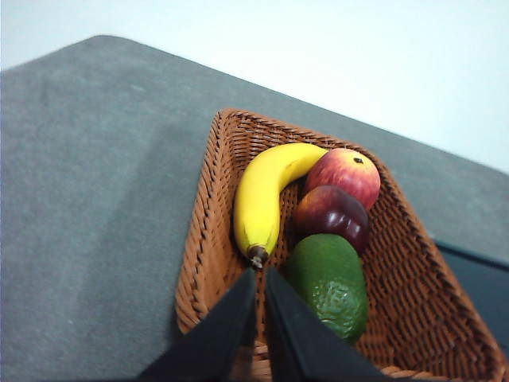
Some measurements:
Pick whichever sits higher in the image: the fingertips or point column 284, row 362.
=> the fingertips
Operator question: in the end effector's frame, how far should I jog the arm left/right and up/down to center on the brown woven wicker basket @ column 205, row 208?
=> left by 1.5 inches, down by 0.9 inches
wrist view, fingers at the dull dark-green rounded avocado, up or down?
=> down
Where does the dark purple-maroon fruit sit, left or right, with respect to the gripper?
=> right
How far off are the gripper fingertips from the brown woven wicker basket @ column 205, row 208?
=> 4.7 inches
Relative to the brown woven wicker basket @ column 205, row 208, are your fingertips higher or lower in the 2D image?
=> lower
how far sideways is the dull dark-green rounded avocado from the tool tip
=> right by 1.6 inches
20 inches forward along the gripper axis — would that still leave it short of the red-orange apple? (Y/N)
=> N
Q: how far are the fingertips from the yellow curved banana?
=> 6.7 inches
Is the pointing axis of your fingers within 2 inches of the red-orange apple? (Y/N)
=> N
